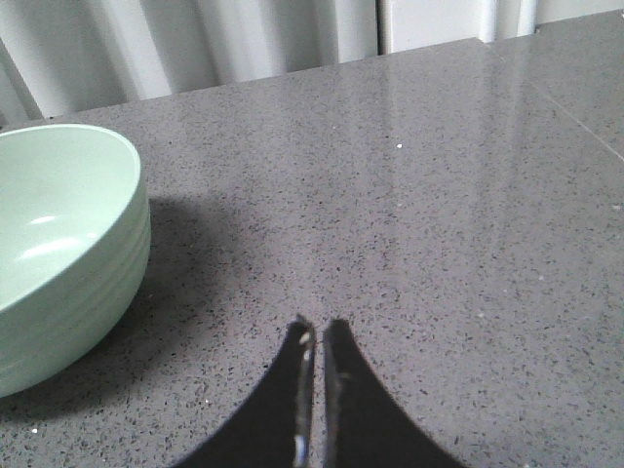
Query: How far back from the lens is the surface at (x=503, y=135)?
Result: Approximately 43 cm
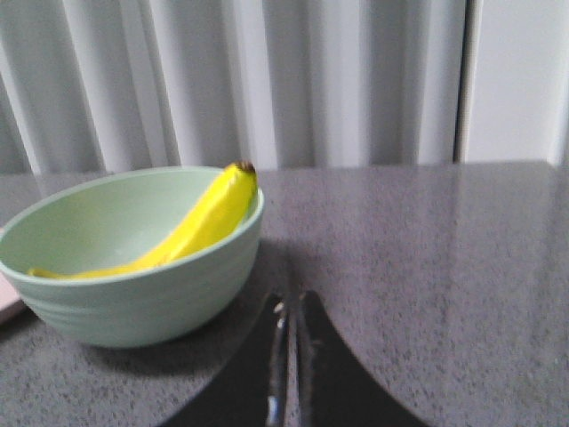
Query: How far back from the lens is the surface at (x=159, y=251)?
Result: Approximately 36 cm
